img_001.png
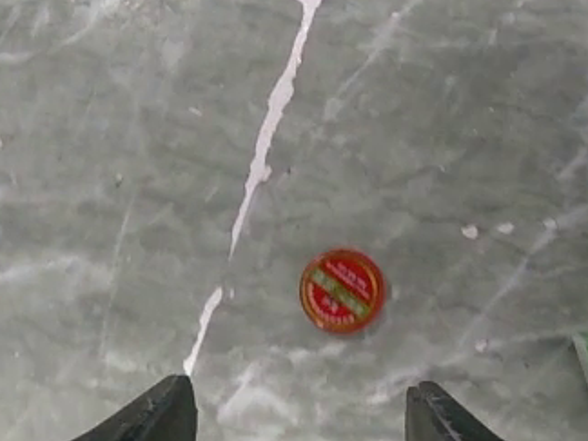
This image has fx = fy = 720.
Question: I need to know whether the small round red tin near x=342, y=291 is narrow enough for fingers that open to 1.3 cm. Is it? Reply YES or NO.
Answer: NO.

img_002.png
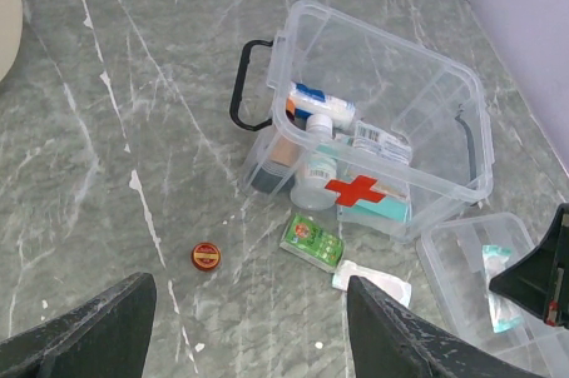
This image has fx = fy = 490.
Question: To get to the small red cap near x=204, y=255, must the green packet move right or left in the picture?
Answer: Left.

